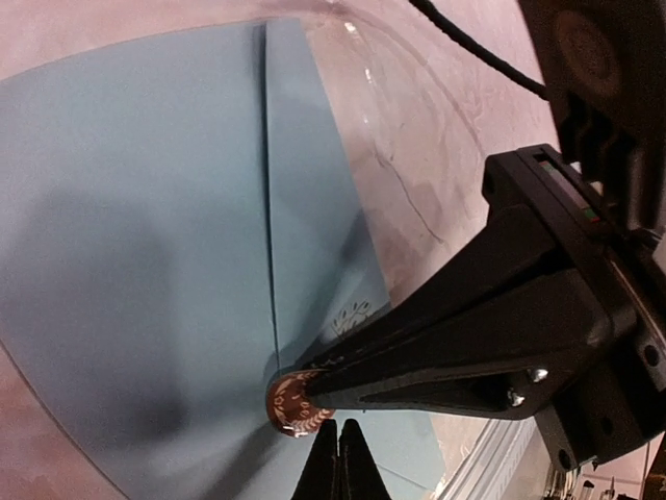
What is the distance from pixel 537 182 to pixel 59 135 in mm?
125

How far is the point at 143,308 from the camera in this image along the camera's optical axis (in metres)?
0.075

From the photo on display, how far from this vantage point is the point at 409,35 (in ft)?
0.516

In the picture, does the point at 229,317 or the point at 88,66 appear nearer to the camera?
the point at 88,66

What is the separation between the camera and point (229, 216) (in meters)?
0.091

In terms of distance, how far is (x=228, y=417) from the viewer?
0.089m

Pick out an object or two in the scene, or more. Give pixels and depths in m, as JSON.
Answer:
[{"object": "brown-red round sticker", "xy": [288, 404], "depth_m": 0.099}]

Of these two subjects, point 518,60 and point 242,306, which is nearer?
point 242,306

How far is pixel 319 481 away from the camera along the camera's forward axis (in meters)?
0.064

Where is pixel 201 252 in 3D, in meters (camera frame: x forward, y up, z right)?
(0.085, 0.000, -0.032)

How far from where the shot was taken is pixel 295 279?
0.106 meters

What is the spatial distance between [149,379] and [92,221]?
38 millimetres

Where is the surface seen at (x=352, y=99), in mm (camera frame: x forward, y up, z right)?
(126, 55, 7)

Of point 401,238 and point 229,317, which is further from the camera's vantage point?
point 401,238

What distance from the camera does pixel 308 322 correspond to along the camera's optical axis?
0.109m

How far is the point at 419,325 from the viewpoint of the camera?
8.8 cm

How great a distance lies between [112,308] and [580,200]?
0.412 ft

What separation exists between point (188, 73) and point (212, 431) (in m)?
0.093
